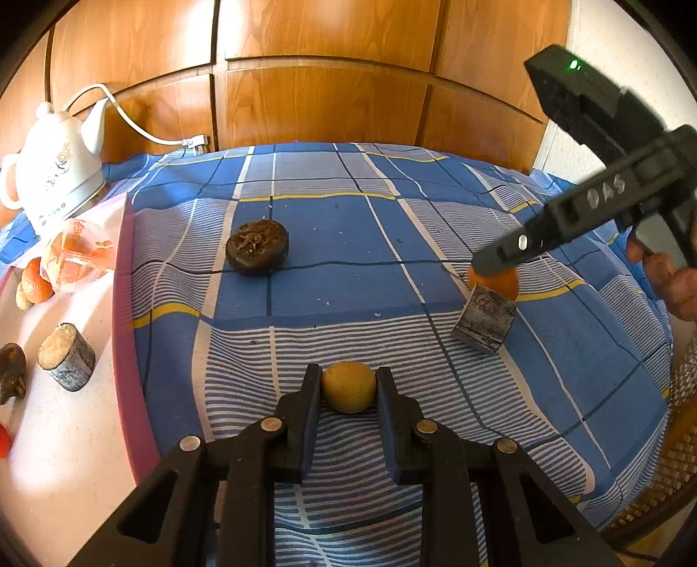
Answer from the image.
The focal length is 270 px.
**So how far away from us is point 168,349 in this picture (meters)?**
approximately 0.117 meters

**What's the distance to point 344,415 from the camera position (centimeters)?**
approximately 11.3 centimeters

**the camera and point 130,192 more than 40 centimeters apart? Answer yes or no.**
no

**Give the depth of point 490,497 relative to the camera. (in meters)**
approximately 0.052 meters

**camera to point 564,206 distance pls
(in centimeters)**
approximately 7.8 centimeters

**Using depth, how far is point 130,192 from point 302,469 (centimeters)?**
approximately 37.1 centimeters

